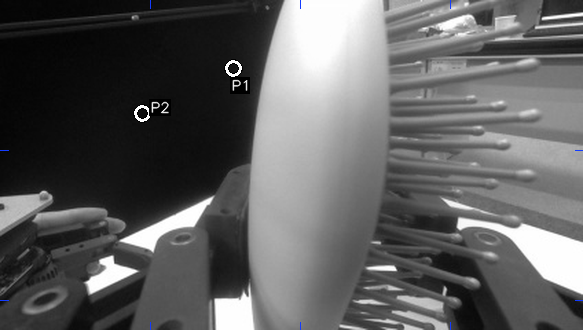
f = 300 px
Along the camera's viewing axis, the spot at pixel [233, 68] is 53.4 inches out.
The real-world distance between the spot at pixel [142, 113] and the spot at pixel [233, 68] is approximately 17.3 inches.
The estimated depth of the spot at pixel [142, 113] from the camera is 46.6 inches.
